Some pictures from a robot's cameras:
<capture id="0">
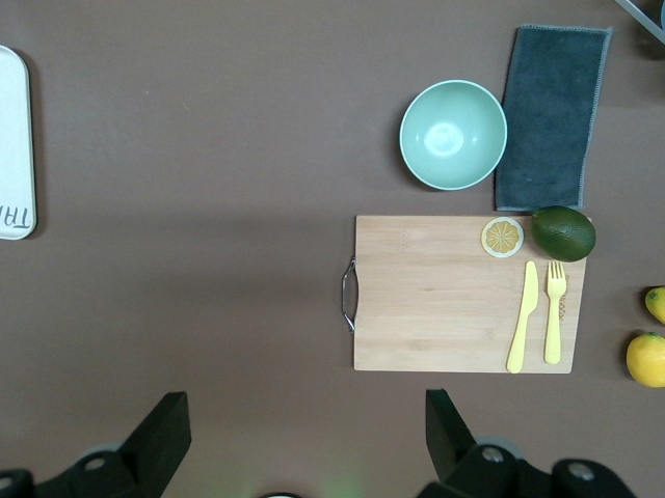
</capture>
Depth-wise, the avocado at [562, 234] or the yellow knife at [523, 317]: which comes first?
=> the avocado
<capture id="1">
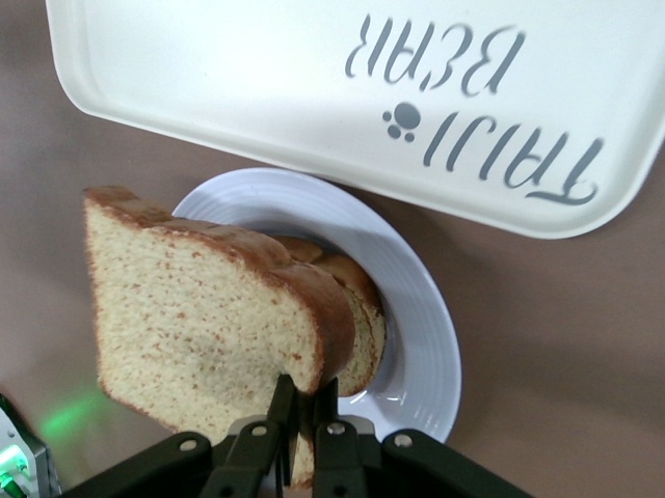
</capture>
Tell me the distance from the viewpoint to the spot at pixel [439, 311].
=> 19.7 centimetres
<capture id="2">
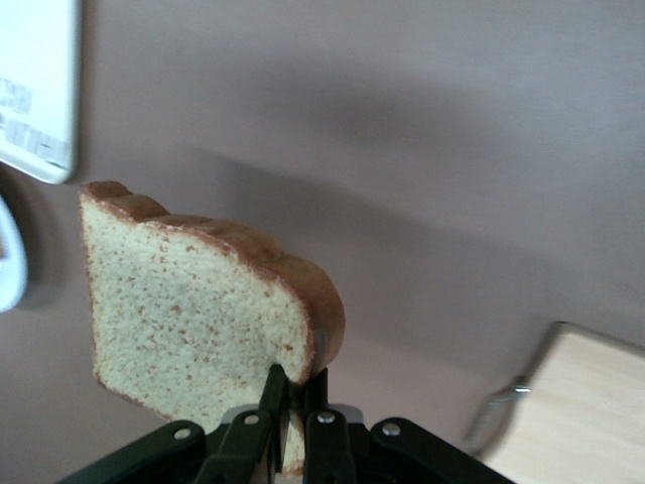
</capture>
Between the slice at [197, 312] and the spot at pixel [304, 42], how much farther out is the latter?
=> 12.7 centimetres
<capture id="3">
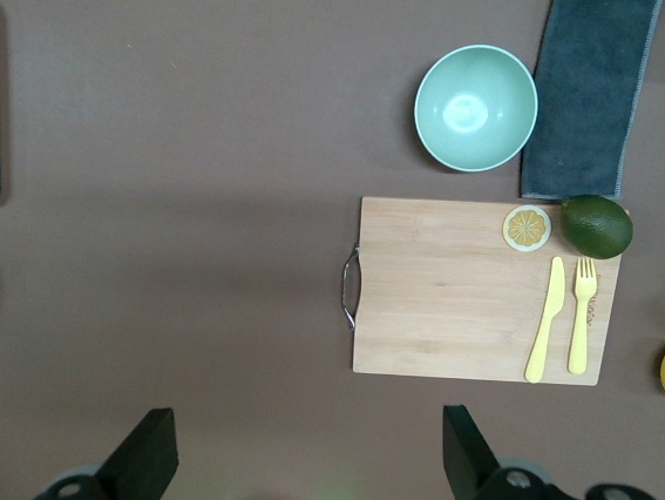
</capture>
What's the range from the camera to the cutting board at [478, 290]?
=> 57.8 centimetres
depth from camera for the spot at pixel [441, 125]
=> 53.6 centimetres
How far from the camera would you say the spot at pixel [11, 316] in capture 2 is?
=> 52.6 centimetres
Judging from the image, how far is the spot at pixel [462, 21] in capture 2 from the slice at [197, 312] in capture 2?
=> 24.4 centimetres
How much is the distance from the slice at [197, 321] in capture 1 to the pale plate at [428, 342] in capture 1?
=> 11.5 centimetres
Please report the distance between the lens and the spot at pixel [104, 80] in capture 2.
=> 35.4 centimetres
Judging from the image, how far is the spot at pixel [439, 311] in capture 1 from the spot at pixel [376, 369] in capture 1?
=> 5.5 centimetres
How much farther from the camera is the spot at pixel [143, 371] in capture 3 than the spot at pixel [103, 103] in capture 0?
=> 8.4 centimetres
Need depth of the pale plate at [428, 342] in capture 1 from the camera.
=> 20.8 centimetres
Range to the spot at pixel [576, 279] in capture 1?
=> 19.6 centimetres
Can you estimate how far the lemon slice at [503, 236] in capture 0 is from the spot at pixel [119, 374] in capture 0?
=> 62.3 centimetres
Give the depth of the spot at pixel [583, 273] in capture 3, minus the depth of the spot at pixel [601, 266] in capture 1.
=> 37.3 centimetres
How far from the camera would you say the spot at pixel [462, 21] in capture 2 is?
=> 25.4 centimetres
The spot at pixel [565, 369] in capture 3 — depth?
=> 59.5 centimetres
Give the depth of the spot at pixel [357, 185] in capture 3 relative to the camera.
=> 56.7 centimetres
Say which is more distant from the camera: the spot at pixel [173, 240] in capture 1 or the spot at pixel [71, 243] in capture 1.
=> the spot at pixel [71, 243] in capture 1
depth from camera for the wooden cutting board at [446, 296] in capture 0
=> 58.5 centimetres
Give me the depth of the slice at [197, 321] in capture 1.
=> 16.4 centimetres
